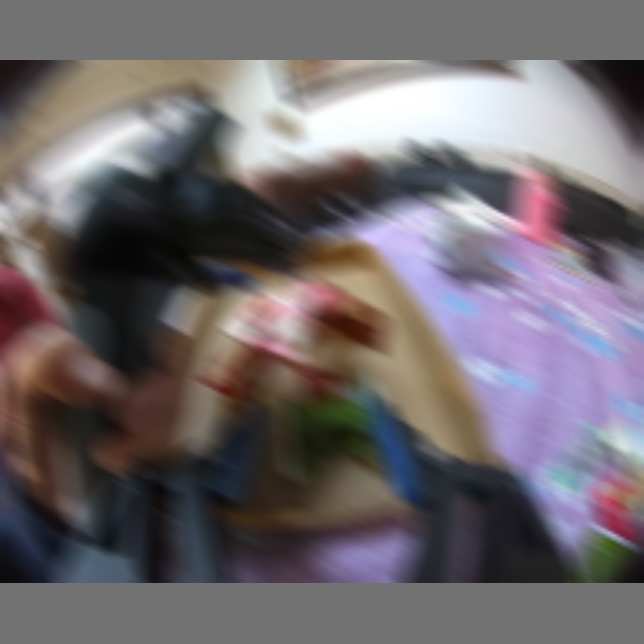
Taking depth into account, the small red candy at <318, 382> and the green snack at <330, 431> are 42 millimetres apart.
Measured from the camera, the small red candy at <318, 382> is 163 millimetres away.
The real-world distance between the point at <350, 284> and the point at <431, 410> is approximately 182 millimetres.
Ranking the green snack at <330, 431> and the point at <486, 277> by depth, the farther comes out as the point at <486, 277>.
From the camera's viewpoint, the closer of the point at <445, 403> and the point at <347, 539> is the point at <347, 539>.
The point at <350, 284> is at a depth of 287 millimetres.
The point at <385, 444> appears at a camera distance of 97 millimetres.
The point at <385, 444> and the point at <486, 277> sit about 263 millimetres from each other.
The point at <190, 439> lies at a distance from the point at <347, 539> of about 134 millimetres.
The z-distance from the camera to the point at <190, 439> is 162 millimetres.
